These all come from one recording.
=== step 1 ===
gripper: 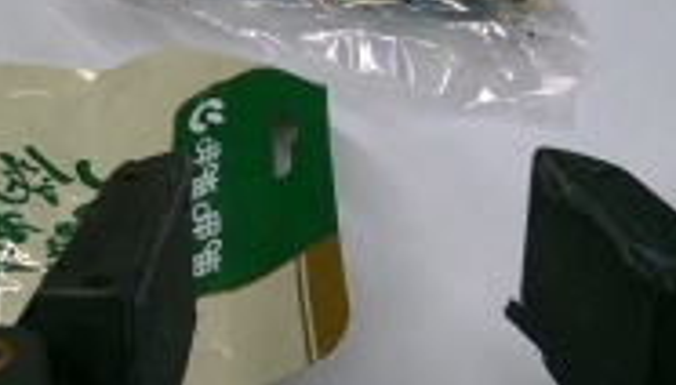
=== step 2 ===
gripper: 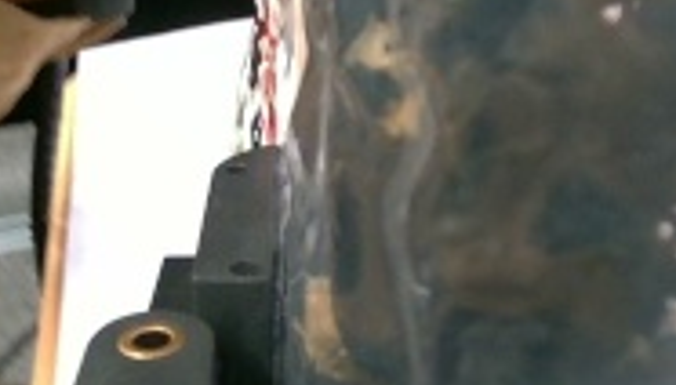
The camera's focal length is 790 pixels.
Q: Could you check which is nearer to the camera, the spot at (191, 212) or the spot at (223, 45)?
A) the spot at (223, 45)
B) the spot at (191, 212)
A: B
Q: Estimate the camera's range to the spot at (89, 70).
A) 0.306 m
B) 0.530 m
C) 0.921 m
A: B
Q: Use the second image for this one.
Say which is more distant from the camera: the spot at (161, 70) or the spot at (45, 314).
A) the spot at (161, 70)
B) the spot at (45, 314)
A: A
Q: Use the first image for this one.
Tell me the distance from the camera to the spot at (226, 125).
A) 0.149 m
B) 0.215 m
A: B
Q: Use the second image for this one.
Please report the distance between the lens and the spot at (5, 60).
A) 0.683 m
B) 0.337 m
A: B
